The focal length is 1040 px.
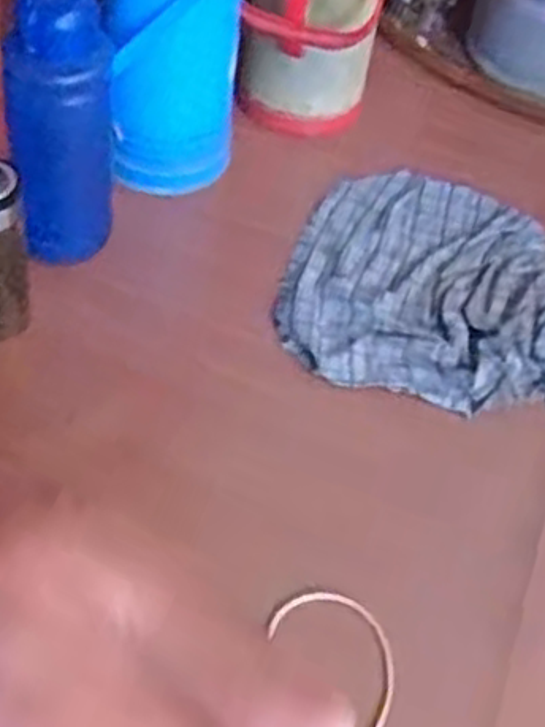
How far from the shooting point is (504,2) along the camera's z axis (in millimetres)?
1231

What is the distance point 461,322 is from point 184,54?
389 mm

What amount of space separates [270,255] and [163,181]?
5.60 inches

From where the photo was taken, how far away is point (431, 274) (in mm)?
1124

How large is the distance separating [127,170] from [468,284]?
388 millimetres

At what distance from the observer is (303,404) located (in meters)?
1.019

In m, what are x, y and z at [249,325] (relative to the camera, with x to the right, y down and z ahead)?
(-0.024, -0.039, 1.065)

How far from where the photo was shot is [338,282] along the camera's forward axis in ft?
3.600

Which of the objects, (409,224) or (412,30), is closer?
(409,224)

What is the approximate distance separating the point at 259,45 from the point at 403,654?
67.6cm

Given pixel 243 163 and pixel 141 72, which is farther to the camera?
pixel 243 163

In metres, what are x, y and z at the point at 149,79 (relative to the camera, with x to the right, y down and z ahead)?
(-0.126, -0.291, 1.043)

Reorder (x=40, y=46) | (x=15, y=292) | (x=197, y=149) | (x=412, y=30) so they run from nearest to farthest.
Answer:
(x=40, y=46), (x=15, y=292), (x=197, y=149), (x=412, y=30)

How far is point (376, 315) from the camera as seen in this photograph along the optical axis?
106.5 cm

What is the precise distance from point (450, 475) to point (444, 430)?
0.167 feet

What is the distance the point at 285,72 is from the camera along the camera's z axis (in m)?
1.186

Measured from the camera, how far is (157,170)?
3.648 feet

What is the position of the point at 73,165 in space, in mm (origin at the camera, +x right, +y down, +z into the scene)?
(-187, -186, 955)

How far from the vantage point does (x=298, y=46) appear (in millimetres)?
1115

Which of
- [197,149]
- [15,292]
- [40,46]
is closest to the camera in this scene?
[40,46]

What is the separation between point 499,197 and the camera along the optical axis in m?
1.221

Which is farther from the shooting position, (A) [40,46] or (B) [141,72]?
(B) [141,72]

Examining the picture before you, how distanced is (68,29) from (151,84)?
22.0 centimetres
